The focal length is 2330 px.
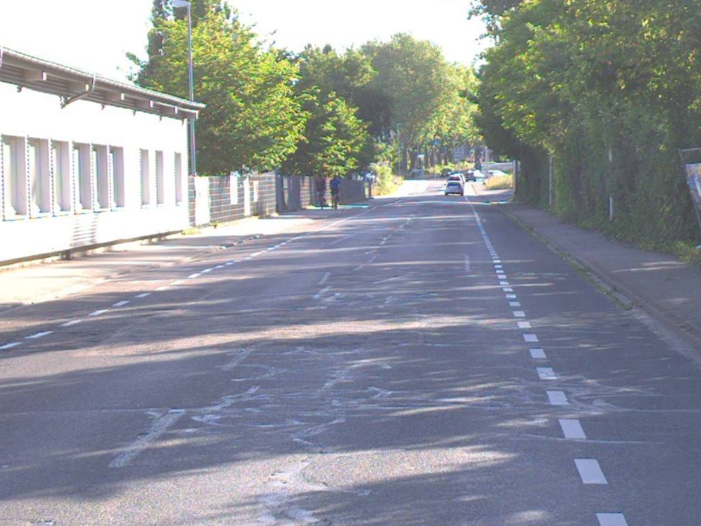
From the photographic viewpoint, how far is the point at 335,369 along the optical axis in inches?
703

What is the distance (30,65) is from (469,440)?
29.5 m

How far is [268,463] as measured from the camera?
1235 centimetres

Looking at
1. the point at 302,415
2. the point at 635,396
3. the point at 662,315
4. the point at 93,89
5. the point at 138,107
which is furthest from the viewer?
the point at 138,107

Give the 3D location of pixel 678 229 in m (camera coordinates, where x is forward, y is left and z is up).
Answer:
(45.05, -6.38, 0.65)

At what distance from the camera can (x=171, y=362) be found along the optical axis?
1892 centimetres

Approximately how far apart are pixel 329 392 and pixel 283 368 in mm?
1974

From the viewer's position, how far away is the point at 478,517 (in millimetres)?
10206

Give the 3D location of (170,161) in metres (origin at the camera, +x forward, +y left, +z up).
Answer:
(60.00, 4.61, 2.60)

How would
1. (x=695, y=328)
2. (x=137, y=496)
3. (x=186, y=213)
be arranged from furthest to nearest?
(x=186, y=213) → (x=695, y=328) → (x=137, y=496)

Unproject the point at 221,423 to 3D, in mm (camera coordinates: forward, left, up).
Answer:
(14184, 781, -966)

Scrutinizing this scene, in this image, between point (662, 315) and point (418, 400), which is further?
point (662, 315)

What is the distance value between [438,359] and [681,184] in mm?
27225

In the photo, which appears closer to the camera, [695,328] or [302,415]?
[302,415]

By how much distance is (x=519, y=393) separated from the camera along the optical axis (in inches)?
622

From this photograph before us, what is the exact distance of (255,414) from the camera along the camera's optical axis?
14.6 metres

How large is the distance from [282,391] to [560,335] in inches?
221

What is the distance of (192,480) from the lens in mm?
11544

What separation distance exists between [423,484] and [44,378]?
22.9 feet

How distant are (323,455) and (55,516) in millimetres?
2687

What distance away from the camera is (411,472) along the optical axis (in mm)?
11844

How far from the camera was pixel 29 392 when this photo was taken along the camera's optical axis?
16.7 m
